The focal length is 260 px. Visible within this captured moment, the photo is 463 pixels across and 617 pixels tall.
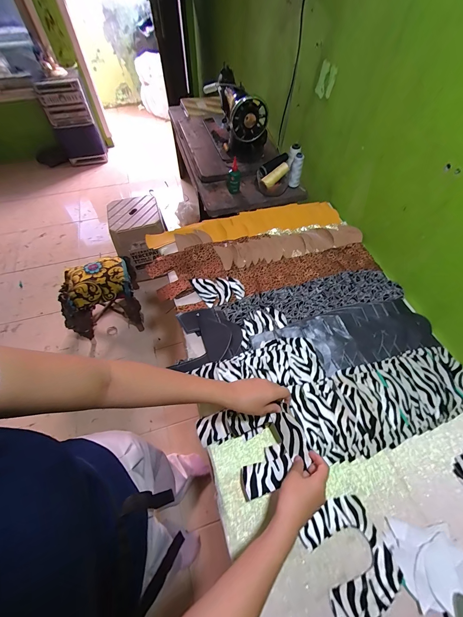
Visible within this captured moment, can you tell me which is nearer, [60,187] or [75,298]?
[75,298]

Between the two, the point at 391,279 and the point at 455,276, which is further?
the point at 391,279

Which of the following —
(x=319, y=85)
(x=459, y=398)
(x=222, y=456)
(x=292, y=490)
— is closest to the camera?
(x=292, y=490)

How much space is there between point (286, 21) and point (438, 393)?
4.403 feet

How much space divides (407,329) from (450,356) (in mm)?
110

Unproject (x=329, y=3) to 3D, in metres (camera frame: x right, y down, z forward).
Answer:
(0.287, -0.896, 0.753)

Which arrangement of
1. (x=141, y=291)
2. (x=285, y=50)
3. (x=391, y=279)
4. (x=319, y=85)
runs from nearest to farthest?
(x=391, y=279) < (x=319, y=85) < (x=285, y=50) < (x=141, y=291)

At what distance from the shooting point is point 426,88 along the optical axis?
0.56 m

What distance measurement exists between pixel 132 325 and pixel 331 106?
4.452 ft

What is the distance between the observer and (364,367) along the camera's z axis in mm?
577

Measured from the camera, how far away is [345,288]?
2.304 ft

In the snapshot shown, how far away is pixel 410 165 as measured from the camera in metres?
0.62

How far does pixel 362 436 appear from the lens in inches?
20.14

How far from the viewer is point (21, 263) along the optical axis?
5.901ft

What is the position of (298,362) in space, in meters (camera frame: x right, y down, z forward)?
(0.151, 0.123, 0.581)

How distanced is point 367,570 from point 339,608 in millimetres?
68

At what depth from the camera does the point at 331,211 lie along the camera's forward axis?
896 millimetres

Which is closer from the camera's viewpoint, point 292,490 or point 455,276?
point 292,490

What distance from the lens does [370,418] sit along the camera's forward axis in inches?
20.66

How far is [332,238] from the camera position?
0.80m

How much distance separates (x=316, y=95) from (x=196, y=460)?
1.49 m

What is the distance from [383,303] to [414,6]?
634mm

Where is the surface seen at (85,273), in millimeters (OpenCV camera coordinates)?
(-709, -172, 1245)
